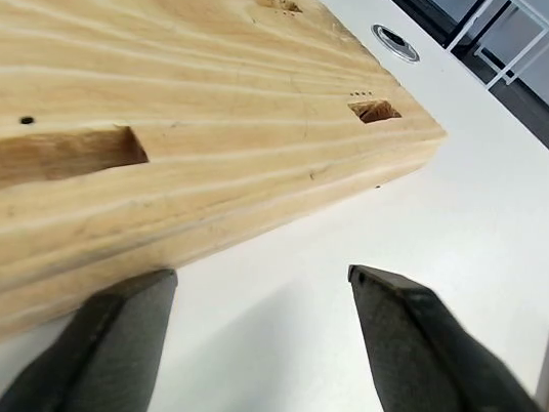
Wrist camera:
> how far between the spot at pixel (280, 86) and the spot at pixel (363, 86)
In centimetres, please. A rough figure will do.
Approx. 7 centimetres.
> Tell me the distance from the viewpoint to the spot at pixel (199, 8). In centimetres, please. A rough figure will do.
Approx. 16 centimetres.
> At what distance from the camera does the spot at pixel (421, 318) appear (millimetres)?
Approx. 62 millimetres.
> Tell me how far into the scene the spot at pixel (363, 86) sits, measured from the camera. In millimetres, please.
Approx. 195 millimetres.
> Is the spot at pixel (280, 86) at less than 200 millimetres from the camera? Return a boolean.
True
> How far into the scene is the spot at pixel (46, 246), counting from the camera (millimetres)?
Approx. 67 millimetres.
